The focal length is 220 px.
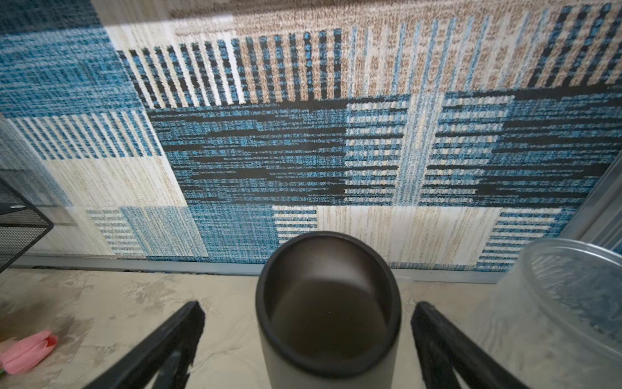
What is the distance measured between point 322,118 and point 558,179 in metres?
0.30

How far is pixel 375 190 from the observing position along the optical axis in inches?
12.07

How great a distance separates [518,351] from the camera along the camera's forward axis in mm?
130

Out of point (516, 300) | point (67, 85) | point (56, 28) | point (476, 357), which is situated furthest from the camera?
point (67, 85)

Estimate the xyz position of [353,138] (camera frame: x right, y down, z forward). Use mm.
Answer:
(56, -61, 270)

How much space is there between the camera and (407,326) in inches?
11.42

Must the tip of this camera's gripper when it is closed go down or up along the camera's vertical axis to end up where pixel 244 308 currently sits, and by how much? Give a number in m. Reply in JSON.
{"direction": "down", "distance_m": 0.112}

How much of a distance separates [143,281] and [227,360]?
21.3 centimetres

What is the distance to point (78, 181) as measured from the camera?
35.1 cm

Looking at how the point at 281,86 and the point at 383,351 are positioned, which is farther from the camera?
the point at 281,86

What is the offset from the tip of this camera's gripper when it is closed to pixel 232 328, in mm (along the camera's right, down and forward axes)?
(-104, 128, 210)

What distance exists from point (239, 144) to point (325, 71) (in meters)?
0.14

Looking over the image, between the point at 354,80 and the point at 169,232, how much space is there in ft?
1.26

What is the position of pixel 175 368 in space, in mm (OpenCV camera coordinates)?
(-48, 60, 80)

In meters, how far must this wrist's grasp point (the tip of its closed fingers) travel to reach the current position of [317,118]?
0.21

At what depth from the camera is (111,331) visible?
1.024 feet

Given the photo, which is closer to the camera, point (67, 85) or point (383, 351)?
point (383, 351)

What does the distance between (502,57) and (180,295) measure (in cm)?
49.7

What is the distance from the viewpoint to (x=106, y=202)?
1.212 feet

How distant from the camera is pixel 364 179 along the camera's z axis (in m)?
0.30

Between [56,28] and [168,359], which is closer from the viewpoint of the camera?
[168,359]

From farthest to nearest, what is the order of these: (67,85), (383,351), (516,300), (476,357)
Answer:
1. (67,85)
2. (516,300)
3. (383,351)
4. (476,357)

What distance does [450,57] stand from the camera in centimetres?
21.3

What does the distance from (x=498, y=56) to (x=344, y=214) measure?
23.6cm

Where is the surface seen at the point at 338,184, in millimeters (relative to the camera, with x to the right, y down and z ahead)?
(42, -9, 308)

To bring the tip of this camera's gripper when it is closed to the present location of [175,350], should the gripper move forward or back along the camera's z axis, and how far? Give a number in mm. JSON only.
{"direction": "back", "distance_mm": 17}

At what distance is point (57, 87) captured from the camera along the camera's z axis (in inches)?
10.62
